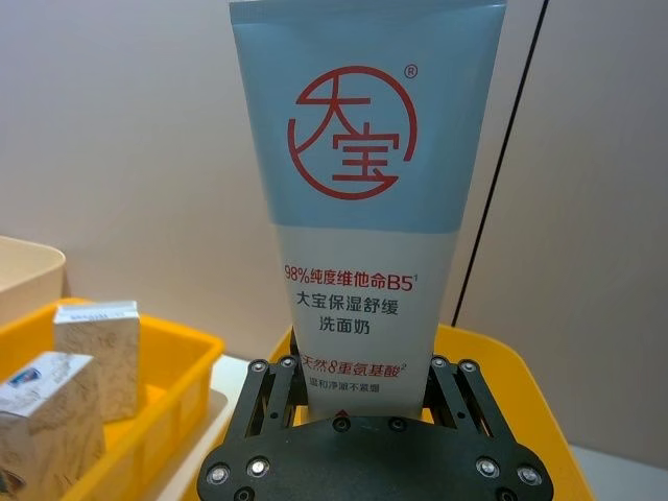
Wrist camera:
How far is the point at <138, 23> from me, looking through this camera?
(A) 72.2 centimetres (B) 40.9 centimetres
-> B
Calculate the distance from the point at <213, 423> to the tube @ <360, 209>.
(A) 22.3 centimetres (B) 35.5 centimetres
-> B
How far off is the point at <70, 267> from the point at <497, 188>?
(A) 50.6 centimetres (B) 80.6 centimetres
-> A
